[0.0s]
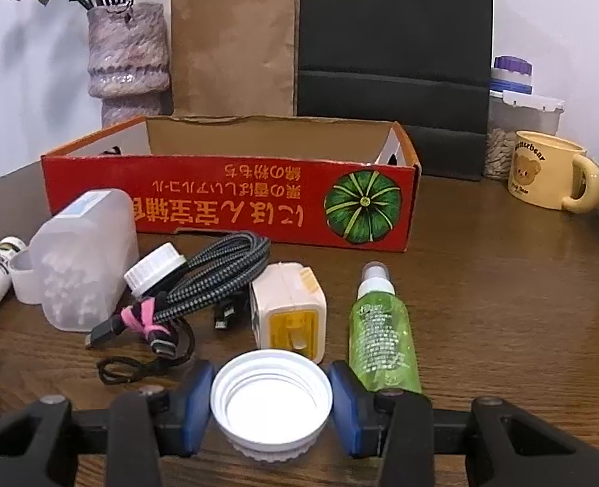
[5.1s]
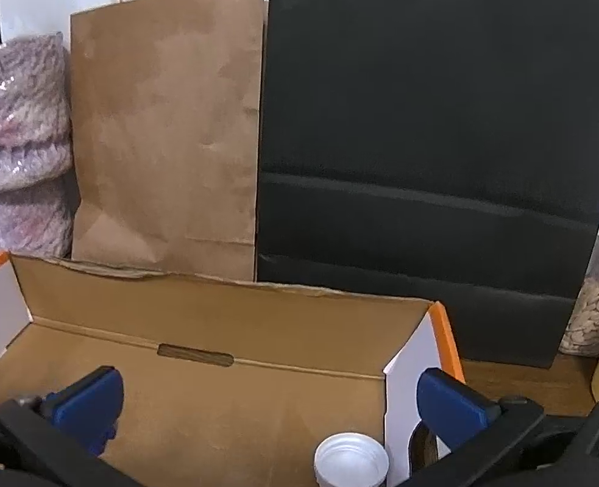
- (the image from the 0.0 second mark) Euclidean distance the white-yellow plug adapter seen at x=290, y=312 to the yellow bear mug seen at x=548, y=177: 41.3 centimetres
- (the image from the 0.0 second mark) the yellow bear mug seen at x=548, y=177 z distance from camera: 47.4 centimetres
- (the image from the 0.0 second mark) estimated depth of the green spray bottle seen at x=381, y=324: 21.1 centimetres
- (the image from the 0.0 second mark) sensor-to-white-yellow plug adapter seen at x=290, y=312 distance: 21.0 centimetres
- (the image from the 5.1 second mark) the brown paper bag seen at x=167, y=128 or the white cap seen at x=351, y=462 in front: the white cap
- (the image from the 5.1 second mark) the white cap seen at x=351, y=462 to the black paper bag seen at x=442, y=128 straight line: 21.3 centimetres
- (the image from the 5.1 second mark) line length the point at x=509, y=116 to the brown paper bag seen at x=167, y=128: 26.7 centimetres
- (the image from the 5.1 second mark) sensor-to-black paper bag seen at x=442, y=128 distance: 28.3 centimetres
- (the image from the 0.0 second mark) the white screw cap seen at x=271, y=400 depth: 12.7 centimetres
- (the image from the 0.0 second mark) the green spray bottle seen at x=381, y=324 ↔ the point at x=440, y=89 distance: 43.1 centimetres
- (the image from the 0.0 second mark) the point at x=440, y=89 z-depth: 54.2 centimetres
